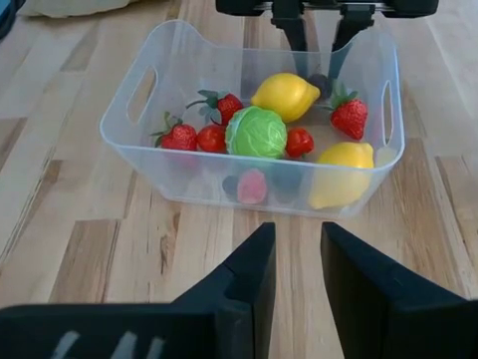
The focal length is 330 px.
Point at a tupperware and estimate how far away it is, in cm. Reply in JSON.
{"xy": [191, 65], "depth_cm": 32.4}
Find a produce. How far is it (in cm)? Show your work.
Pixel: (287, 95)
Opposite edges: (263, 82), (307, 110)
Span in pixels = √((307 - 263)² + (110 - 82)²) = 52 px
True span ≈ 4.6 cm
Depth = focal length · true span / span in pixels = 330 · 4.6 / 52 = 29.2 cm
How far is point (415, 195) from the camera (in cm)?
26.8
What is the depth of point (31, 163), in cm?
30.1
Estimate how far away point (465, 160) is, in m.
0.285
